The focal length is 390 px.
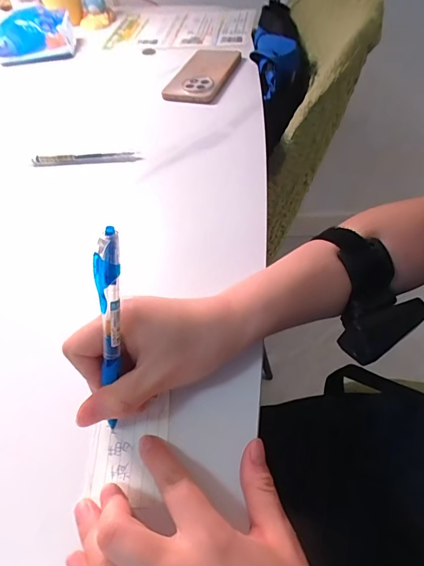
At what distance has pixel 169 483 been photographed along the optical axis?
21.8 centimetres

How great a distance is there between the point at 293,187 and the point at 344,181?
0.745 m

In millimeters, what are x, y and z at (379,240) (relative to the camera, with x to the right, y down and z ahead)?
(128, -32, 296)

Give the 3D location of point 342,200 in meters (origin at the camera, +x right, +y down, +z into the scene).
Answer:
(0.451, -0.287, 1.335)

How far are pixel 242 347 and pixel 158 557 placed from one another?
12.6 centimetres

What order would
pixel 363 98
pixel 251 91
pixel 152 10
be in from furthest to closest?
1. pixel 363 98
2. pixel 152 10
3. pixel 251 91

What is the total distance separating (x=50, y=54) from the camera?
656mm

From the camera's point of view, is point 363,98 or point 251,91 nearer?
point 251,91

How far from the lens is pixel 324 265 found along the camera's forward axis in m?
0.290

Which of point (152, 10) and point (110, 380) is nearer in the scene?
point (110, 380)

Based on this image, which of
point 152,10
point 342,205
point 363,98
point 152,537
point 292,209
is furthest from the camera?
point 342,205

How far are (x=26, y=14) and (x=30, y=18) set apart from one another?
0.035ft

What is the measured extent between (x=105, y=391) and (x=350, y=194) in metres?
1.252

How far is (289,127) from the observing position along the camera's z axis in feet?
1.757

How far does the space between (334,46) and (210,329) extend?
0.578 metres

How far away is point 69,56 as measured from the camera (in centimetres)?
67.7

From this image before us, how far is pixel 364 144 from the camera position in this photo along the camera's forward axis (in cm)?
111.8

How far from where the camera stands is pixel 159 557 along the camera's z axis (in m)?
0.185

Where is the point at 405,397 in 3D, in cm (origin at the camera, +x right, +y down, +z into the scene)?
(24.9, 14.7, 49.6)

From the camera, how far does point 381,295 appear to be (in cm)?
30.0

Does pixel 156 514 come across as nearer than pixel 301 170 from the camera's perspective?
Yes

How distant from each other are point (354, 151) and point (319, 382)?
0.685m

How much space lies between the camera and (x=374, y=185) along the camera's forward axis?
50.24 inches
